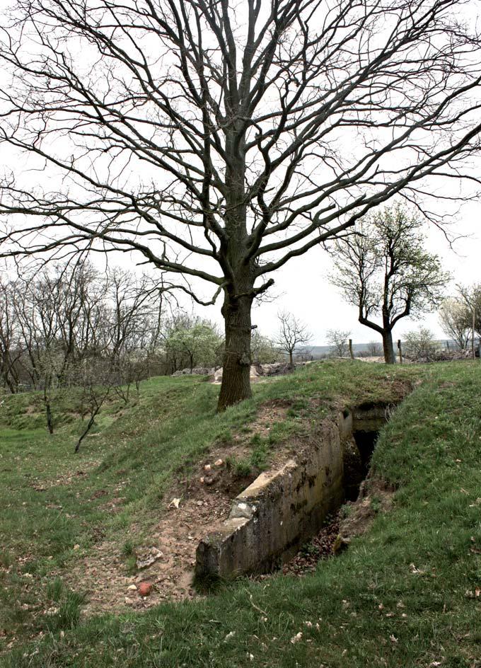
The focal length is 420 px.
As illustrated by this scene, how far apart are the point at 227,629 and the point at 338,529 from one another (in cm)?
378

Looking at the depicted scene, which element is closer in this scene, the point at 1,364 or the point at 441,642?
the point at 441,642

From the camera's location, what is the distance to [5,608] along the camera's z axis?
4777 mm

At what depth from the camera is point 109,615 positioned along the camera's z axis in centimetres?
452

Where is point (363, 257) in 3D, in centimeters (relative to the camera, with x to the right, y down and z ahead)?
(799, -492, 2705)

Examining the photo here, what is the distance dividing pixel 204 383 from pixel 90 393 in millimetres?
5204

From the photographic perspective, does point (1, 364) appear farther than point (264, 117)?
Yes

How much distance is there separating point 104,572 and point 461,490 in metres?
4.90

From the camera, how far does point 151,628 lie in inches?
159

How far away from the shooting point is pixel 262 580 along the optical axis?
5414mm

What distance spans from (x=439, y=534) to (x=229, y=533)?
99.3 inches

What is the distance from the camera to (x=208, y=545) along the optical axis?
205 inches

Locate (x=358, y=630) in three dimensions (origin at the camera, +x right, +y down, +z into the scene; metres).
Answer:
(1.06, 2.66, 3.75)

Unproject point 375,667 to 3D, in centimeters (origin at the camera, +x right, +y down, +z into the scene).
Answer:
(108, 265, 332)

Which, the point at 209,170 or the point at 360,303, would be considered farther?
the point at 360,303

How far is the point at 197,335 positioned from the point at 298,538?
34.0 metres

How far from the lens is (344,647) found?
11.7ft

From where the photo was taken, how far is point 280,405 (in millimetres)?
9195

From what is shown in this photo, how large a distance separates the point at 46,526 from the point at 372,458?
5873 mm

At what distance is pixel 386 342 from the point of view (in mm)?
26234

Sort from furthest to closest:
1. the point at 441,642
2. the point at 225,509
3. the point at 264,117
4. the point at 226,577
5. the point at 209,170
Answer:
the point at 264,117, the point at 209,170, the point at 225,509, the point at 226,577, the point at 441,642

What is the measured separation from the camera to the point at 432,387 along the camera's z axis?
8.96 m

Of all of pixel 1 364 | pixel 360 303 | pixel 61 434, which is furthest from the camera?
pixel 1 364
